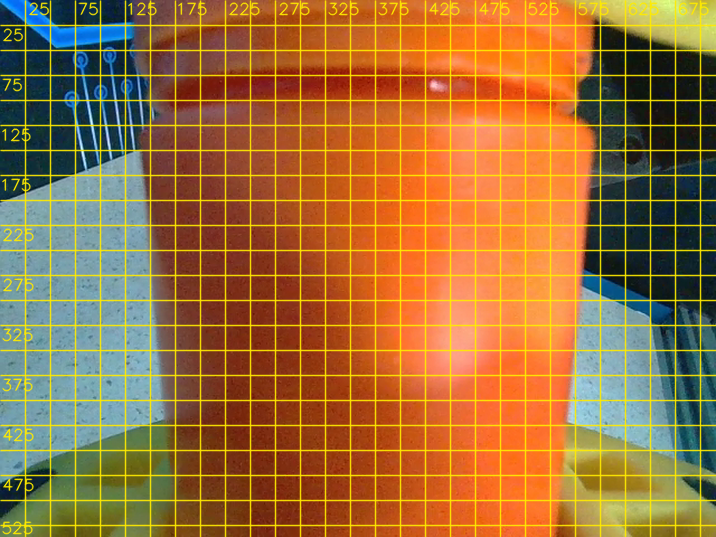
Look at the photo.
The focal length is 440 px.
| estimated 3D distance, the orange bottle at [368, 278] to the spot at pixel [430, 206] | 9 millimeters |
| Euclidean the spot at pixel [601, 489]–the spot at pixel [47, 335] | 402 millimeters |
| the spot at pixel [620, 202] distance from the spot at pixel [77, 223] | 648 millimeters |
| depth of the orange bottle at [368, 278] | 44 millimeters |
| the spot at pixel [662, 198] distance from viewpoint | 542 millimeters |
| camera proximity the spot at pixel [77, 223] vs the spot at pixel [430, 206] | the spot at pixel [430, 206] |
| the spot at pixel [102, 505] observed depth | 55 millimeters |
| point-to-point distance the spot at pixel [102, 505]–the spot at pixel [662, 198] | 651 millimeters |
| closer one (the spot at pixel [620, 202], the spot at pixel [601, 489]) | the spot at pixel [601, 489] |
